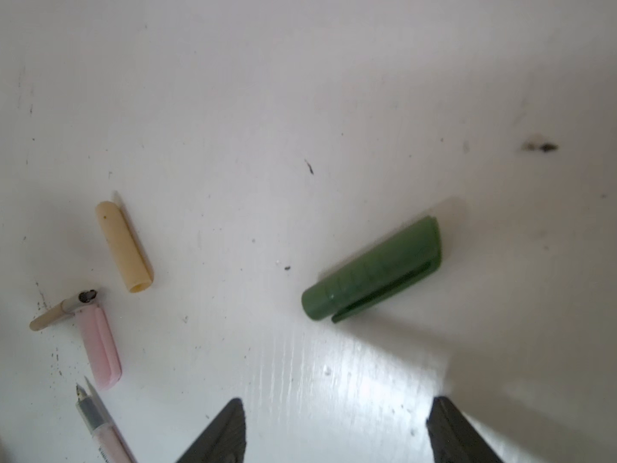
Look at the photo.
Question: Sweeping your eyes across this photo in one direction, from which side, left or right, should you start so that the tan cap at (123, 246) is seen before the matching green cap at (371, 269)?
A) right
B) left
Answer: B

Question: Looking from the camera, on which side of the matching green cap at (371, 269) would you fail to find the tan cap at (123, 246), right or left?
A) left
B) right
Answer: B

